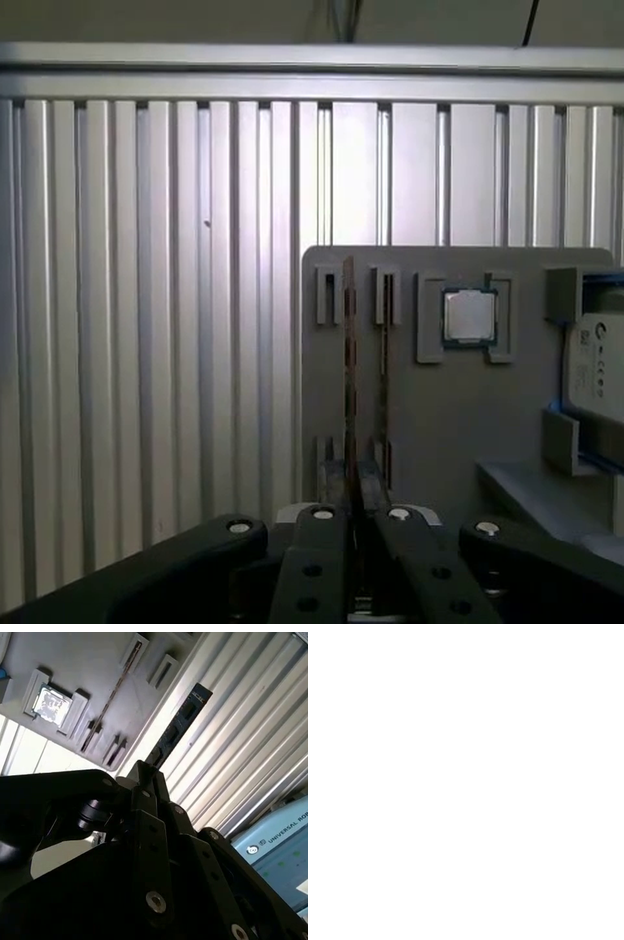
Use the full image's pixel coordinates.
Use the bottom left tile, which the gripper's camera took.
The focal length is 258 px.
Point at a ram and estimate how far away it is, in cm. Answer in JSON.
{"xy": [177, 726], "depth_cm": 14.6}
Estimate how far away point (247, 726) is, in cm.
31.9
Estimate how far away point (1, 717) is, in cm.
31.9
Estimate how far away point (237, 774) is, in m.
0.35
